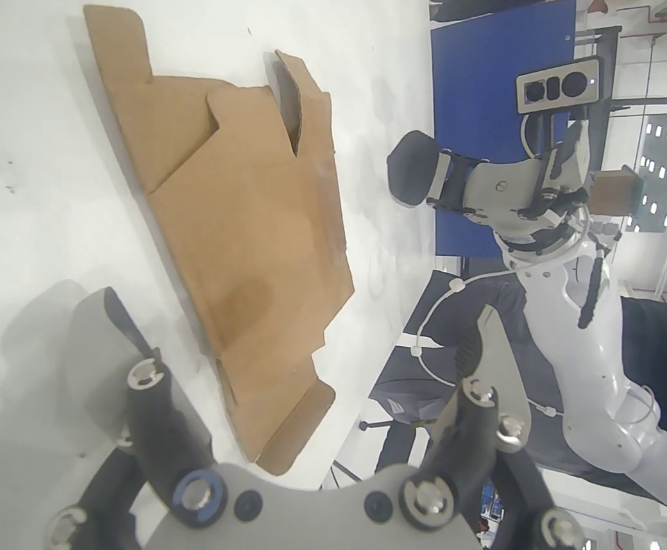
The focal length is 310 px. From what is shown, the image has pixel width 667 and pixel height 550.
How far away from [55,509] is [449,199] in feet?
0.995

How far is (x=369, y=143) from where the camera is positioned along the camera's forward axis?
300 mm

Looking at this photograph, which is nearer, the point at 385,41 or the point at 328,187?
the point at 328,187

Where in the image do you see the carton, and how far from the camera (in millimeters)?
(239, 200), 152 millimeters

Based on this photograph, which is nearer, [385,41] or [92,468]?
[92,468]

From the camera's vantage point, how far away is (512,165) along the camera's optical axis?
24.6cm

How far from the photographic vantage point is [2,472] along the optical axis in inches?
3.11

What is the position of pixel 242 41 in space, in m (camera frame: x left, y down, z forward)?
(0.046, -0.119, 0.155)

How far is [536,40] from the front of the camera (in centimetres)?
45.5

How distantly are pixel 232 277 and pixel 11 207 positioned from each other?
3.41 inches

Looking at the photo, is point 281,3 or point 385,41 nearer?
point 281,3

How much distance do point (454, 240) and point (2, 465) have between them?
2.081 feet

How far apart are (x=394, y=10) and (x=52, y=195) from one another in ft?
1.248

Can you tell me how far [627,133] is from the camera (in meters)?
4.101

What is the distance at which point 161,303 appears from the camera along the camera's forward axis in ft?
0.415

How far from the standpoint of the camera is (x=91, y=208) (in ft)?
0.333

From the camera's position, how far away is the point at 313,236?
21.1 cm

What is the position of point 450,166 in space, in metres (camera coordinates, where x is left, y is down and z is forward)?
(-0.098, -0.090, 0.266)
